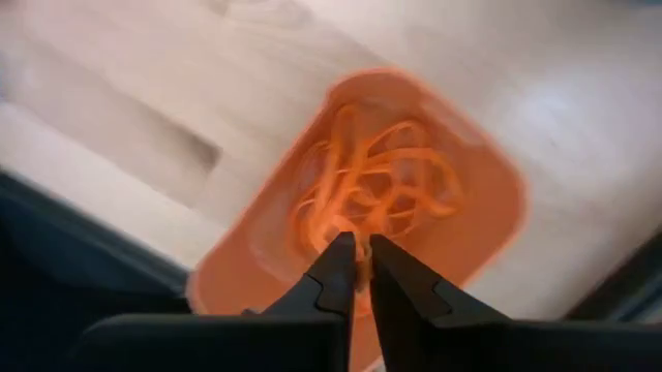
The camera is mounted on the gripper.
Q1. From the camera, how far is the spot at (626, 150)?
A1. around 18cm

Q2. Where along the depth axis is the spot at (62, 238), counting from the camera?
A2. around 23cm

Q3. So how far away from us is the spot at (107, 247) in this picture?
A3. around 23cm

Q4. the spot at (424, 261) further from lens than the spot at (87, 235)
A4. no

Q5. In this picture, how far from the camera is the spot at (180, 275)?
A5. around 23cm

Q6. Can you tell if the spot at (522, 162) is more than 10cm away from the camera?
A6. yes

